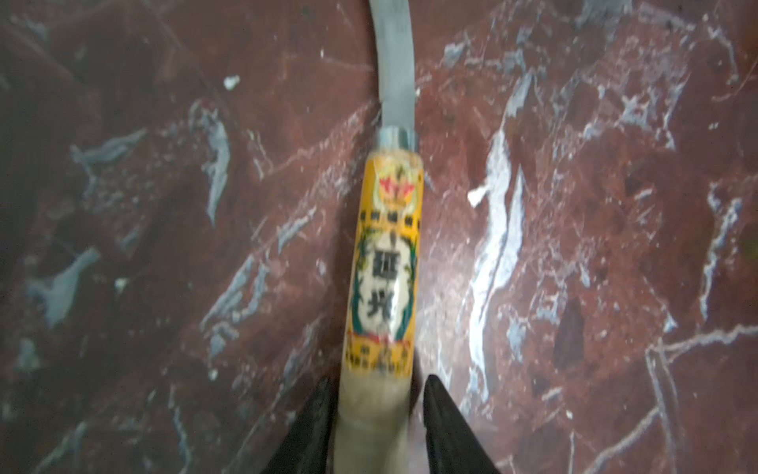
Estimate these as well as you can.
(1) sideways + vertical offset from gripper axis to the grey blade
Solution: 0.8 centimetres right, 9.7 centimetres up
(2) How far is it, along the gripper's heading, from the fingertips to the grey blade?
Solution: 5.7 centimetres
